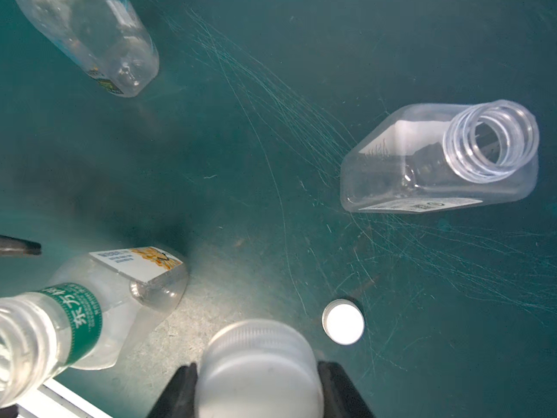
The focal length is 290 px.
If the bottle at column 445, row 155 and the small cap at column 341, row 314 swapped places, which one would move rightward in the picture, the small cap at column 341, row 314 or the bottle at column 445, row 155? the small cap
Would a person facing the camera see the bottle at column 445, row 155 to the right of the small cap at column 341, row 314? no
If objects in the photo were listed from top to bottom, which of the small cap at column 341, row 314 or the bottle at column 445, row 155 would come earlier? the bottle
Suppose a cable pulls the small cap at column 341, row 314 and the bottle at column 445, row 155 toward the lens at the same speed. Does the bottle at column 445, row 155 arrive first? yes
